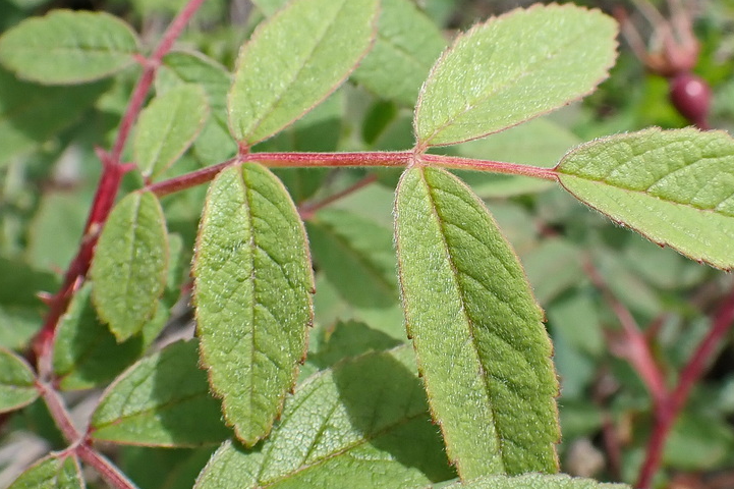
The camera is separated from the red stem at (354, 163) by 4 in.
